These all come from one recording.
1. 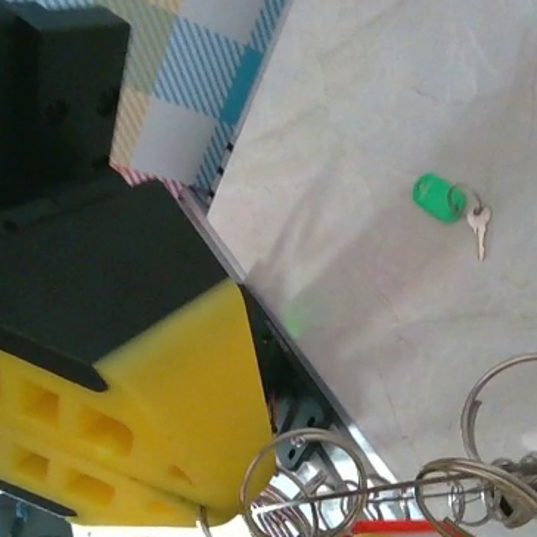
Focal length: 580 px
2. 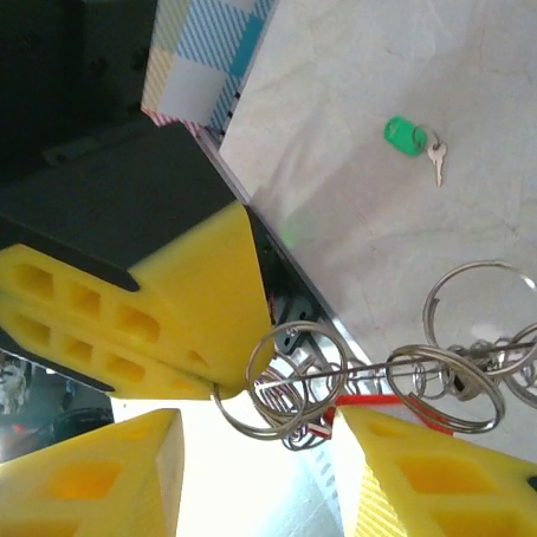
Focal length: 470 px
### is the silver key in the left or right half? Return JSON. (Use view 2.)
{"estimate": "right"}

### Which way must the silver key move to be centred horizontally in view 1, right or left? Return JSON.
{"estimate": "left"}

